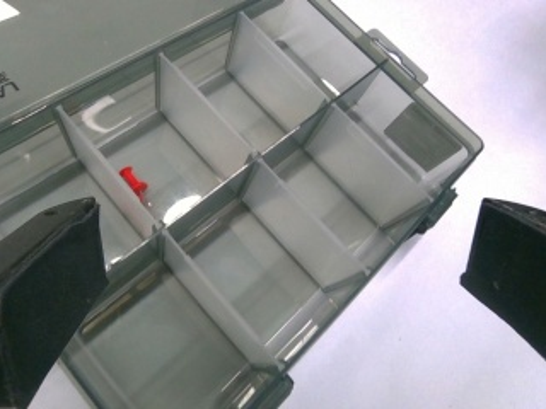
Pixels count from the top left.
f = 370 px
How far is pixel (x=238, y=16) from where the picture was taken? 176 millimetres.
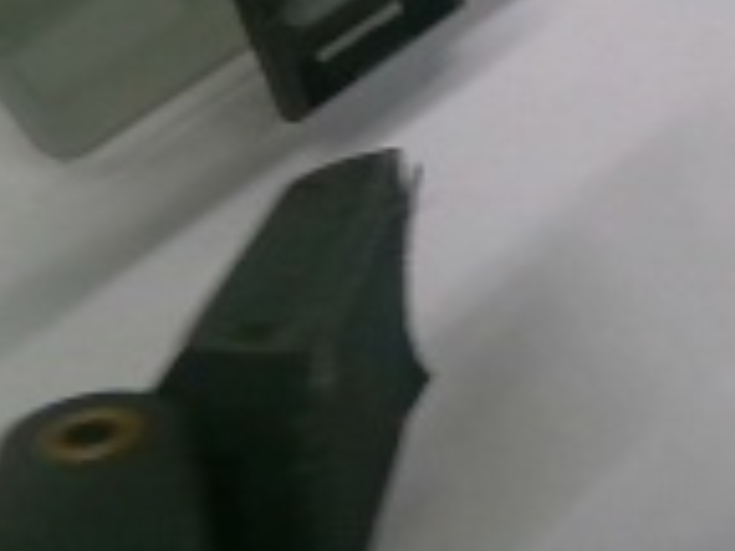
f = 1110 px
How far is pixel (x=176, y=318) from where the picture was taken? 132 millimetres.
